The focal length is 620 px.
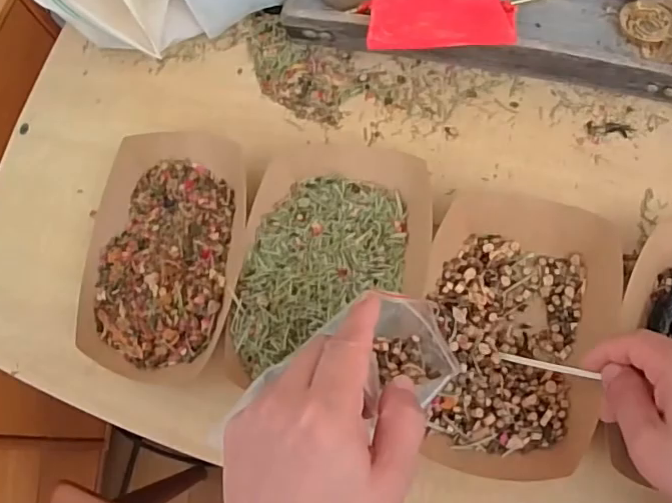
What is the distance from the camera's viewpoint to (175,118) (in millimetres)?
470

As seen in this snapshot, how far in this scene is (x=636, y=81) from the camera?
38.1 centimetres

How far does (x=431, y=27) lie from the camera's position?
38.3 centimetres

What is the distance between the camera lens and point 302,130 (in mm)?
444

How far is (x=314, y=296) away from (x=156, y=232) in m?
0.132

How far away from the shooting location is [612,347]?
308 millimetres

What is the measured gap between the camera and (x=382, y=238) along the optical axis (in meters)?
0.402

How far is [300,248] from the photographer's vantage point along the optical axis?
0.403 meters

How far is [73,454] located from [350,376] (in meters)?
0.940

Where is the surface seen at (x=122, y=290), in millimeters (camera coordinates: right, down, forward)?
(-151, 29, 417)

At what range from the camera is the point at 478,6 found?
39.6 cm

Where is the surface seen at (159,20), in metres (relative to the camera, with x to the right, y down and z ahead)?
(-0.140, -0.167, 0.430)

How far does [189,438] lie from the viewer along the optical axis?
40.4 centimetres

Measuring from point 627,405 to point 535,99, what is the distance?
23.1 cm

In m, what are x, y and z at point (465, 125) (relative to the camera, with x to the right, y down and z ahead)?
(0.090, -0.089, 0.421)
